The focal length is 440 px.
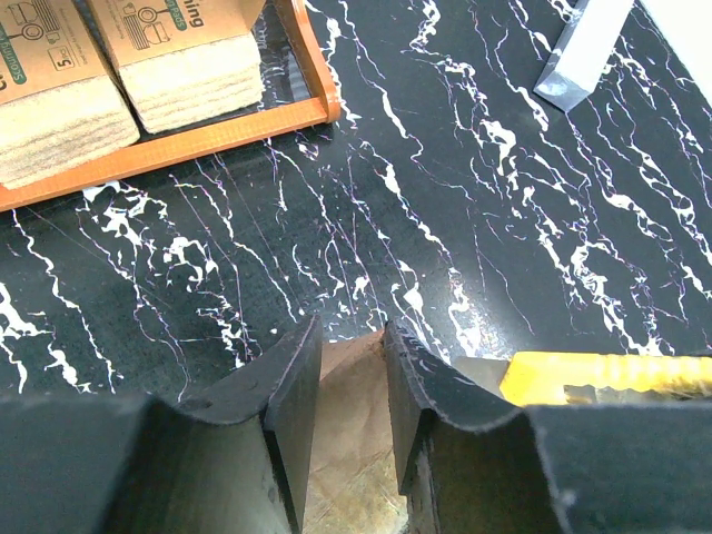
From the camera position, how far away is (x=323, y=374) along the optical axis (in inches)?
5.75

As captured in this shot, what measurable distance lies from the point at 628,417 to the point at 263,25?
45.4 cm

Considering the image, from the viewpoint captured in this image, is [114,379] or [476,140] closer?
[114,379]

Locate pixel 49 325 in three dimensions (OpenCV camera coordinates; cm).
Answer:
(-23.1, 4.1, 32.2)

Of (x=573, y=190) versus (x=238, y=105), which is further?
(x=573, y=190)

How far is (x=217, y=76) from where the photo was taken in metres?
0.314

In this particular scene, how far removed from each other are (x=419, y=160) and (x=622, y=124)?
23.7 centimetres

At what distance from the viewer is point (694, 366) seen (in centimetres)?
10.3

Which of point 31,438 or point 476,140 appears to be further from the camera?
point 476,140

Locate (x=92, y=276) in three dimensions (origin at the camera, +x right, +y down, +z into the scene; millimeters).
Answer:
(-206, 4, 334)

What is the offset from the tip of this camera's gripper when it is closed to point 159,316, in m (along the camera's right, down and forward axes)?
(-0.153, 0.016, 0.188)

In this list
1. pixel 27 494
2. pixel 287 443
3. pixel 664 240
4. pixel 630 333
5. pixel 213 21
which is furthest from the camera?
pixel 664 240

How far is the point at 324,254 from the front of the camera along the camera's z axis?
14.63 inches

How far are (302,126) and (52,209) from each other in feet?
0.686

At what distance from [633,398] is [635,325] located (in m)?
0.364

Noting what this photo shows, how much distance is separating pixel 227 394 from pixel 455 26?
0.472m

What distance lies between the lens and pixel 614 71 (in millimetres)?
471

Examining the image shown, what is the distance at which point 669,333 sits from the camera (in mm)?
419

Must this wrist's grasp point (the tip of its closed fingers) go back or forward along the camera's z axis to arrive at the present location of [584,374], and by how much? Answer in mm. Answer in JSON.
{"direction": "back", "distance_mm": 35}

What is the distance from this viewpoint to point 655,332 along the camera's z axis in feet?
1.367

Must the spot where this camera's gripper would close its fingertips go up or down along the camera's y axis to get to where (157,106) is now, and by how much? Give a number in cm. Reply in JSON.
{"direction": "up", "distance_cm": 14.0}

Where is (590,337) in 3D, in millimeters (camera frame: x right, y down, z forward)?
(217, 62, 402)

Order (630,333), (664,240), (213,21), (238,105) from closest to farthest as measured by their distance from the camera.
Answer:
(213,21)
(238,105)
(630,333)
(664,240)

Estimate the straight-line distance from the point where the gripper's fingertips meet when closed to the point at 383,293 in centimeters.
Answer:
22.6

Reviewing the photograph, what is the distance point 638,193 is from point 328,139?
0.323m

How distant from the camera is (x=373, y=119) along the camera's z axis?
405 mm

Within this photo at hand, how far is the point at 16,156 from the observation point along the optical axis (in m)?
0.286
